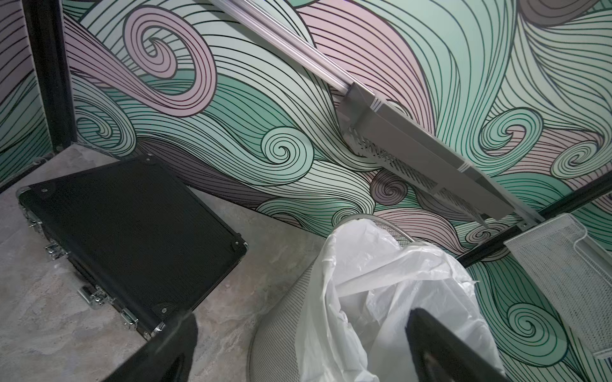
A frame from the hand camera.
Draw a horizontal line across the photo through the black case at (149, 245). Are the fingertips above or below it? In the photo, the fingertips are below the black case at (149, 245).
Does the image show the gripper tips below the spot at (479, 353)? No.
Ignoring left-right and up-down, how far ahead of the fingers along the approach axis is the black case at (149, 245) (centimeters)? Looks like 22.0 centimeters.
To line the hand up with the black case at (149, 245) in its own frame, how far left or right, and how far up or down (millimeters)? Shift 253 millimeters left and 143 millimeters down.
